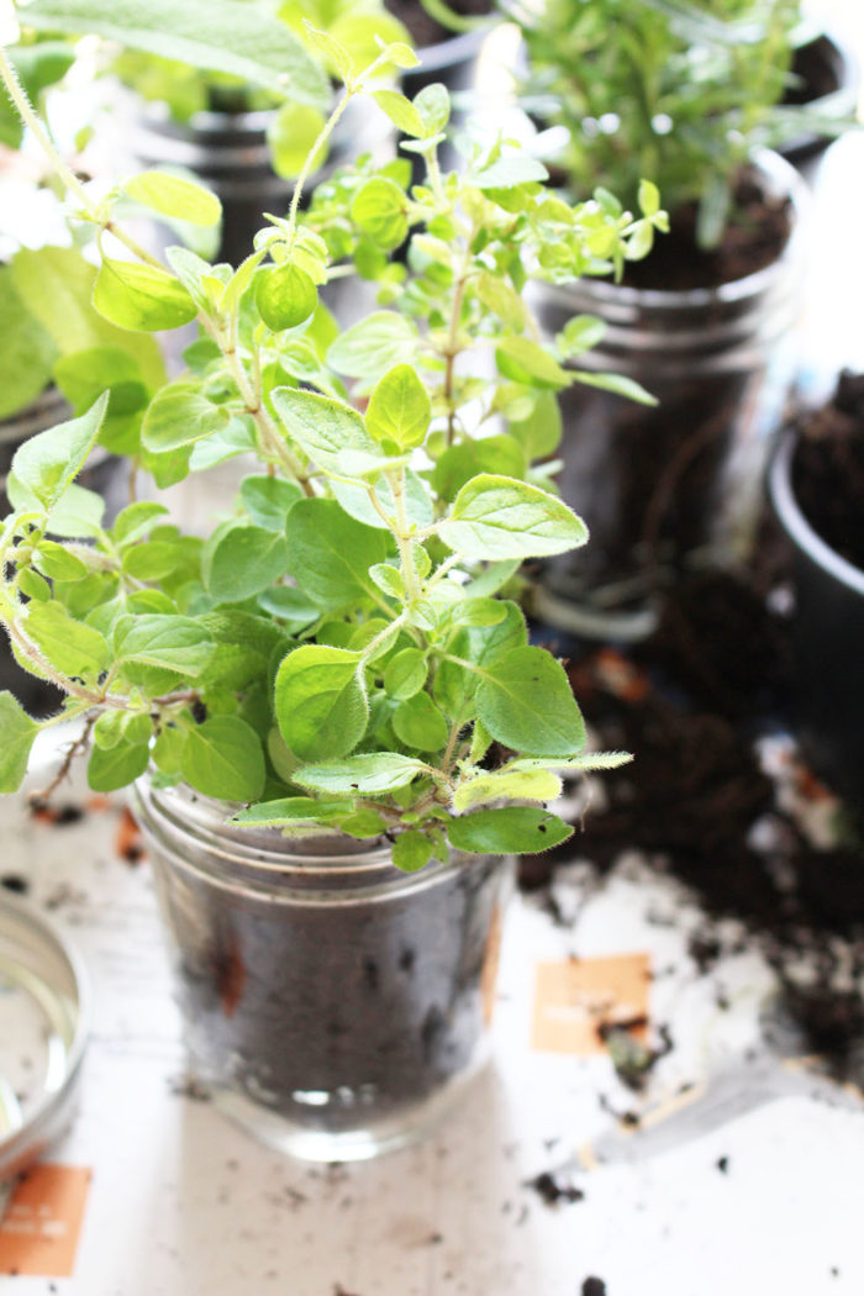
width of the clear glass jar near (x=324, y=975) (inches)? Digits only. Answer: 2.8
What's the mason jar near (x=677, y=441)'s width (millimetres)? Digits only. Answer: 74
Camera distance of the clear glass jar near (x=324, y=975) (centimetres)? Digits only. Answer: 38.6
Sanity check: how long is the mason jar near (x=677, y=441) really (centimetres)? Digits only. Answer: 14.5
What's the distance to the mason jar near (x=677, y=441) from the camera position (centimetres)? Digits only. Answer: 53.4
